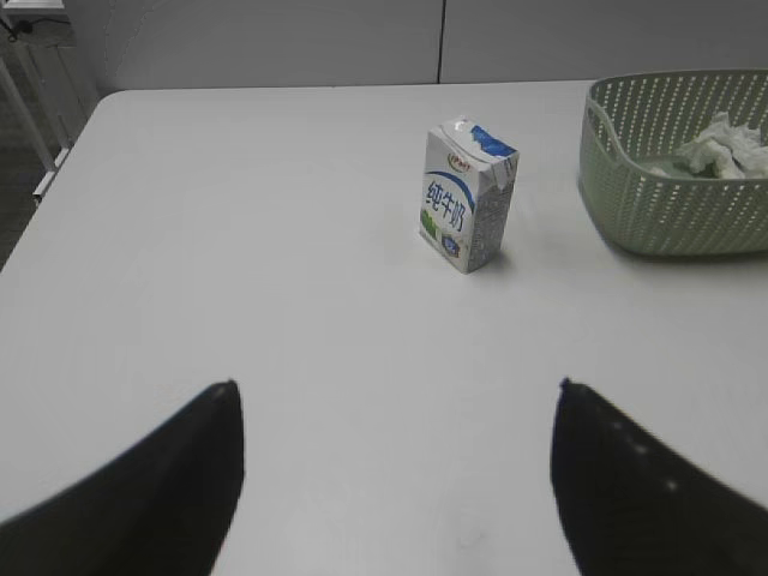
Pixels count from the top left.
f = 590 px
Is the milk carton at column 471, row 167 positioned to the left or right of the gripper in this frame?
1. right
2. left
1.
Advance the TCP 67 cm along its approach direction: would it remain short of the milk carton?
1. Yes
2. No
2.
